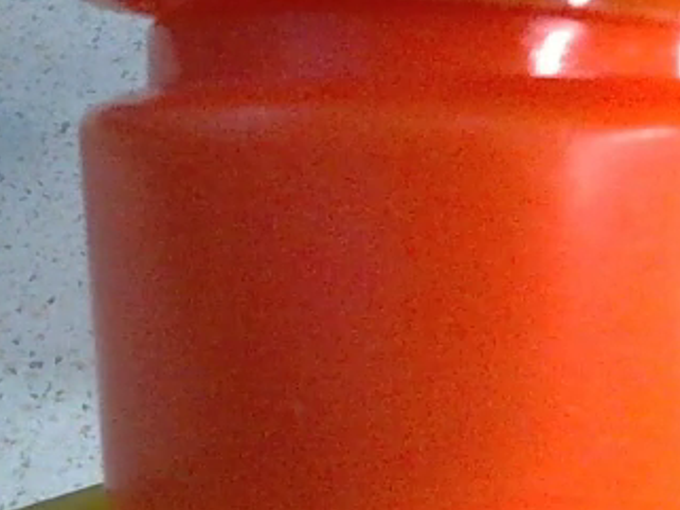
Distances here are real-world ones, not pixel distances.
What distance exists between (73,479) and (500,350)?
0.286m

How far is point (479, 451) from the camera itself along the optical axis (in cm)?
4.9

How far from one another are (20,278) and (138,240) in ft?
1.019

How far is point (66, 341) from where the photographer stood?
0.333 metres

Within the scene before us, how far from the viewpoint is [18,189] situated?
36.8 cm

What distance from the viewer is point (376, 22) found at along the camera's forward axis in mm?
49

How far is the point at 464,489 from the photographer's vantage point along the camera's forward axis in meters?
0.049

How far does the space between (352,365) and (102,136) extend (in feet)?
0.077

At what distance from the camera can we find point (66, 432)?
0.314m

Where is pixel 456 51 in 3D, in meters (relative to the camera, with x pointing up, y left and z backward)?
(0.012, -0.007, -0.048)

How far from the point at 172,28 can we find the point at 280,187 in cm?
1.6

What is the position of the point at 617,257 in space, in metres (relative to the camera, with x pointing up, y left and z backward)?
(0.000, -0.016, -0.047)

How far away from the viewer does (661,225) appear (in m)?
0.048

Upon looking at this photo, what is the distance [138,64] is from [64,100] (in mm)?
44

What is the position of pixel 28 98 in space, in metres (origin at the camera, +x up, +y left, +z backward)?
(0.073, 0.144, -0.396)

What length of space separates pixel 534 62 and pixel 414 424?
2.3cm

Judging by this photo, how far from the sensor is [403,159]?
1.83 inches

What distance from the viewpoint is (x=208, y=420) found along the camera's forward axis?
54 mm
